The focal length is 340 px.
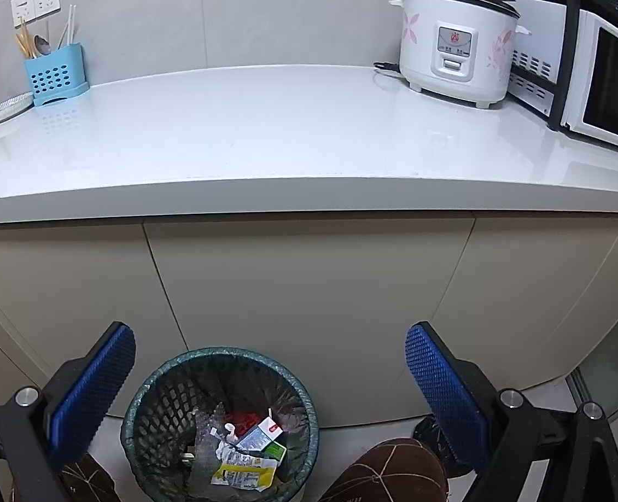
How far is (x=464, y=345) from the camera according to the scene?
22.58 inches

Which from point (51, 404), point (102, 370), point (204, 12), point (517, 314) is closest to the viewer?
point (51, 404)

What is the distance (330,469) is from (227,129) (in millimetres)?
837

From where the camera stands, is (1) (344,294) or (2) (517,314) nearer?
(1) (344,294)

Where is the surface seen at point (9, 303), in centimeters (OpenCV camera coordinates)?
(-52.3, 10.4, 41.5)

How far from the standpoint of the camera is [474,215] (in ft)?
1.206

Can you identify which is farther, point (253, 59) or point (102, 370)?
point (253, 59)

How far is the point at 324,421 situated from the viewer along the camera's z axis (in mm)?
777

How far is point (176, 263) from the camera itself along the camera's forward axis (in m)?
0.384

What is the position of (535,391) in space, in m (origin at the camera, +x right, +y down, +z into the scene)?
(0.746, 0.459, 0.843)

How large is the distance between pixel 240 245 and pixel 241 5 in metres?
0.593

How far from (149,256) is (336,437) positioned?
2.413 feet

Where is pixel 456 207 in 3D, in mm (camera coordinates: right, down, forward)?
(161, -45, 339)

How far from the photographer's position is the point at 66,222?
1.061ft

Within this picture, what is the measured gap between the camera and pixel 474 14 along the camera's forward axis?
0.407m

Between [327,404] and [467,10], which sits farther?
[327,404]

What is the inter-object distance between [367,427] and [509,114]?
2.787 ft

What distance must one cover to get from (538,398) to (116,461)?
125.8cm

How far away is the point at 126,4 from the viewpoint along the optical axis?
0.546 m

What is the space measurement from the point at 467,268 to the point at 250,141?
327 millimetres

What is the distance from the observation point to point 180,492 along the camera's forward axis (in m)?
0.375

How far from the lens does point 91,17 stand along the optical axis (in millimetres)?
543

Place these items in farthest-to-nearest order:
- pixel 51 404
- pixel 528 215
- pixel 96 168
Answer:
pixel 528 215, pixel 96 168, pixel 51 404
